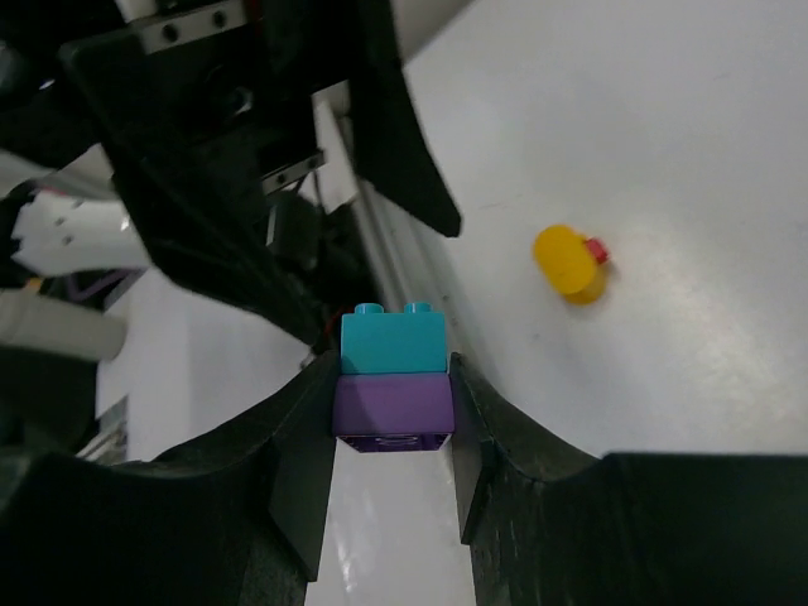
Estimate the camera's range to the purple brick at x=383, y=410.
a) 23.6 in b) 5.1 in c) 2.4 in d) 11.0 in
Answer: b
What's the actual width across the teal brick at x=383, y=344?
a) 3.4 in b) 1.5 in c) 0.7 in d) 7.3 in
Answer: c
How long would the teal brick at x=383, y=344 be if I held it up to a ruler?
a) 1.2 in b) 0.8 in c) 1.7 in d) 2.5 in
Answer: a
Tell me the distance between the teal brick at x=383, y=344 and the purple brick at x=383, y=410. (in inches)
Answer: 0.9 in
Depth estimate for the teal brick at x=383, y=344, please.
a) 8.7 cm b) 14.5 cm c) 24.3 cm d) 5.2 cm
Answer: b
